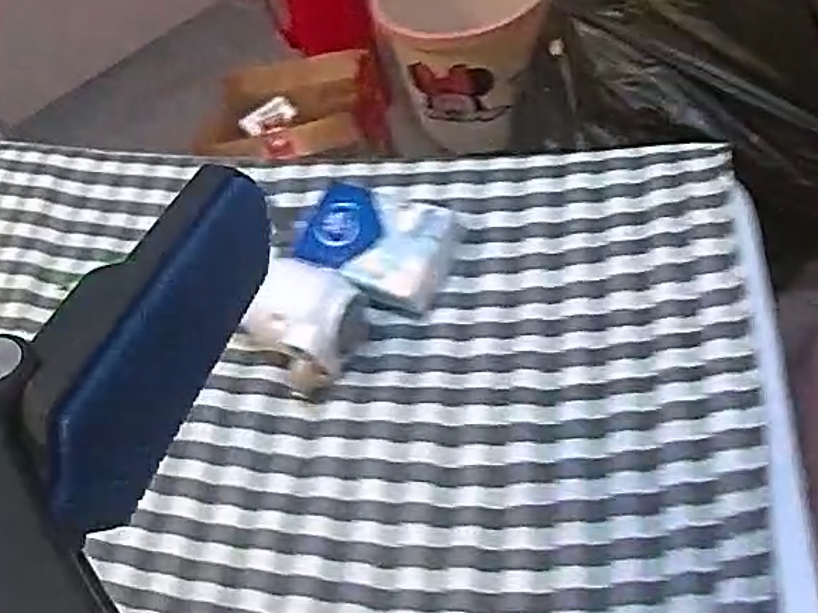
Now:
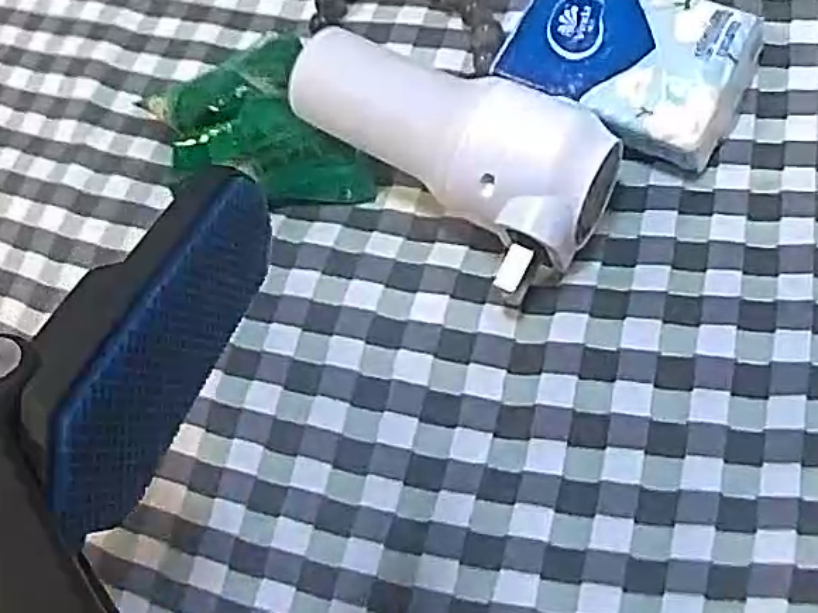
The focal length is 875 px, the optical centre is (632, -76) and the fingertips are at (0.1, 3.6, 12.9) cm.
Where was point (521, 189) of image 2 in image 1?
[297, 321]
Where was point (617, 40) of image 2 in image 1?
[362, 232]
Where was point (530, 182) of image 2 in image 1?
[302, 316]
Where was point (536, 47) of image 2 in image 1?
[313, 240]
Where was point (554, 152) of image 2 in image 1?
[316, 298]
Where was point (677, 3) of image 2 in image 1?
[401, 206]
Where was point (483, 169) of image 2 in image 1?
[272, 310]
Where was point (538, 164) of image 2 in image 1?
[306, 305]
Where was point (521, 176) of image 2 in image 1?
[296, 313]
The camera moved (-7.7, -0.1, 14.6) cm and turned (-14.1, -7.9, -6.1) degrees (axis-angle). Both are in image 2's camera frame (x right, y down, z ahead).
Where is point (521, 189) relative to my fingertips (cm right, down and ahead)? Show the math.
In image 1: (297, 321)
Lens distortion: too large to triangulate
Depth by eye ≈ 22.2 cm
Right of the camera ≈ -2.9 cm
Down from the camera ≈ 7.0 cm
From the fingertips = (right, down, depth) − fingertips = (-2.9, 7.0, 22.2) − (0.1, 3.6, 12.9) = (-3.0, 3.4, 9.3) cm
Between the fingers? no
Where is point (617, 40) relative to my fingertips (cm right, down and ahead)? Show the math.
In image 1: (362, 232)
Lens distortion: too large to triangulate
Depth by eye ≈ 27.3 cm
Right of the camera = (x − centre x) × depth / focal length = (617 − 632) × 27.3 / 875 = -0.5 cm
Down from the camera = (y − centre y) × depth / focal length = (40 − (-76)) × 27.3 / 875 = 3.6 cm
From the fingertips = (right, down, depth) − fingertips = (-0.5, 3.6, 27.3) − (0.1, 3.6, 12.9) = (-0.6, 0.0, 14.4) cm
Between the fingers? no
